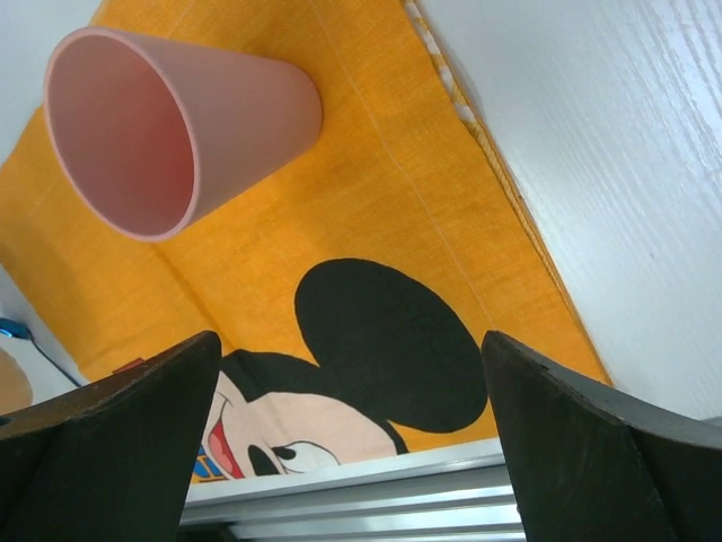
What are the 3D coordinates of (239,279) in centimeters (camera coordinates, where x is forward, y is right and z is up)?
(36.8, -10.1, -0.4)

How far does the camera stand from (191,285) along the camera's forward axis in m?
0.40

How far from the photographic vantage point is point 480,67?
23.1 cm

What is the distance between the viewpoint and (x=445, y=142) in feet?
0.83

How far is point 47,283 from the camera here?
1.657 ft

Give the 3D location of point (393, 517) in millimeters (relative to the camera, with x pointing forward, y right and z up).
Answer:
(424, 31, -235)

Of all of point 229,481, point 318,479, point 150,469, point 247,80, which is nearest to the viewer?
point 150,469

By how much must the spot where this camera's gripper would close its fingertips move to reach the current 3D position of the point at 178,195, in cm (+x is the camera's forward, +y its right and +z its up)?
(8.3, -9.3, 6.2)

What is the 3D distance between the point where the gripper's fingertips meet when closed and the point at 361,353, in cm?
20.4

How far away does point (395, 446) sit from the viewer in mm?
378

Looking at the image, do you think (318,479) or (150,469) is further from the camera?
(318,479)

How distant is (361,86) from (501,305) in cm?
16.0

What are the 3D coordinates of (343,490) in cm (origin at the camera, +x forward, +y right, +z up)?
(44.3, -1.8, -21.7)

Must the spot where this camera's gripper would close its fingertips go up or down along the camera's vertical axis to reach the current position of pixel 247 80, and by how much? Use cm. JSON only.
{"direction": "up", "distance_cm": 11.2}

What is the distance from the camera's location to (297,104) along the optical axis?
0.808 feet

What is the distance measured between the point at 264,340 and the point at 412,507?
20.6cm

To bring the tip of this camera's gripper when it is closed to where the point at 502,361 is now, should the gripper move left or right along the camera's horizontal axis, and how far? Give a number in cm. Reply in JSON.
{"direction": "right", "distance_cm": 4.5}

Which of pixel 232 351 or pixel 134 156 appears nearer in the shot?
pixel 134 156

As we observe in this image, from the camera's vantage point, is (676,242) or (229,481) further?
(229,481)

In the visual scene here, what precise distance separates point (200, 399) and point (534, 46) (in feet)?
0.72

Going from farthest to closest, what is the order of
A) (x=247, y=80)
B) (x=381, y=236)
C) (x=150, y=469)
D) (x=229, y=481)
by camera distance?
(x=229, y=481)
(x=381, y=236)
(x=247, y=80)
(x=150, y=469)

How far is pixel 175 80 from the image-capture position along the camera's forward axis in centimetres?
16.2

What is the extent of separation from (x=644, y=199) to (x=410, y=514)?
0.34 meters

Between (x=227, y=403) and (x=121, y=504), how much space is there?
389mm

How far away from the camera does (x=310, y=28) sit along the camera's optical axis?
258 mm

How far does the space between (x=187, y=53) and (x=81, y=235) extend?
1.092 feet

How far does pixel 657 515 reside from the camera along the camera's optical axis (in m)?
0.06
